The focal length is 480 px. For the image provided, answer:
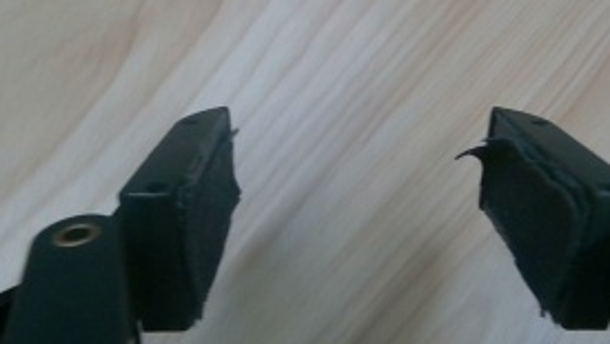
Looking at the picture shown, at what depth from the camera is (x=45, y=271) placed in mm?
62

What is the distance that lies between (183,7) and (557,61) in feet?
0.385

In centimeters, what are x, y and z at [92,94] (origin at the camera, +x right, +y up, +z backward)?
(-6.0, 2.2, -13.6)

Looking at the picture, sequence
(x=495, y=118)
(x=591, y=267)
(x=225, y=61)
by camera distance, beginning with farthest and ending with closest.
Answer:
(x=225, y=61), (x=495, y=118), (x=591, y=267)

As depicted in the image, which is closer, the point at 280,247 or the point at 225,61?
the point at 280,247

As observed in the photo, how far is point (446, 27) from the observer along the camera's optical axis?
0.484ft

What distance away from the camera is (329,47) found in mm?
144

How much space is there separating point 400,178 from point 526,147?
4.5 centimetres

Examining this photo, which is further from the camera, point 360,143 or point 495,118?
point 360,143

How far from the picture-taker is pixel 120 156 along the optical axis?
128 mm

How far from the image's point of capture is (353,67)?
0.141 m

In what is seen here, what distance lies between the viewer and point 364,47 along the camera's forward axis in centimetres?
14.4

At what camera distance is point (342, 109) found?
134mm

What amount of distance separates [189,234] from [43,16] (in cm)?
11.4

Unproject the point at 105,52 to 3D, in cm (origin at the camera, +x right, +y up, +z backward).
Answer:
(-5.9, 3.6, -14.3)

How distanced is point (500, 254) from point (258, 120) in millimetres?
71

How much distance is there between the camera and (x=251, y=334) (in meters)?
0.109

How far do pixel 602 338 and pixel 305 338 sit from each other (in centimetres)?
6.7

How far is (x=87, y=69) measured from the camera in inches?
5.51

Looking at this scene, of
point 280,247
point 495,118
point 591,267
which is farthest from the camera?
point 280,247

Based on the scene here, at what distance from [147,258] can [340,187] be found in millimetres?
61

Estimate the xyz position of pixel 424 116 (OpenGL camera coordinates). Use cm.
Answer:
(3.4, 1.6, -13.3)

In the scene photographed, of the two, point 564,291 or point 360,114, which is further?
point 360,114
